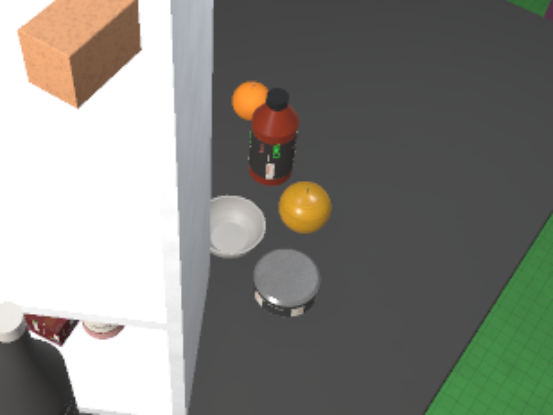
**the box at (81, 40) vs the can at (286, 282), which is further away**
the can

**From the camera, how far is the spot at (115, 336) in cm?**
102.4 centimeters

**Checking: how far is the bottle at (273, 139) from my camera right now in cm?**
111.2 centimeters

**From the camera, how far is the spot at (315, 209) in cm?**
110.5 centimeters

**Which one is less deep in the scene, the spot at (52, 45) or the spot at (137, 394)?**
the spot at (52, 45)

**How much larger is the depth of the spot at (406, 184) than that of the spot at (158, 405) in cm?**
23.5 centimeters

**How much distance lies between the box at (81, 40) and the bottle at (273, 139), point to point in cm?**
53.6 centimeters

**How far back from the lens is the spot at (94, 327) in cm?**
99.8 centimeters

